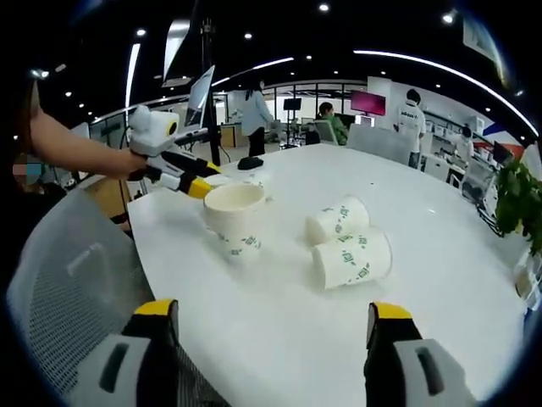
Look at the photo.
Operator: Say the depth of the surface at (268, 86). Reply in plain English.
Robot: About 462.3 cm from the camera.
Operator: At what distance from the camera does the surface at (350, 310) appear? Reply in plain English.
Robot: Approximately 17.4 cm.
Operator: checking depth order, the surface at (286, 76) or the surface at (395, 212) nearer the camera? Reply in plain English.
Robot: The surface at (395, 212) is closer to the camera.
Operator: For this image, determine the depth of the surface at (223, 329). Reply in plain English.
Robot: The camera is 15.9 cm from the surface at (223, 329).
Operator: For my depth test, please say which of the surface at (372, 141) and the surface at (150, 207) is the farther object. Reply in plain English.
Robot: the surface at (372, 141)
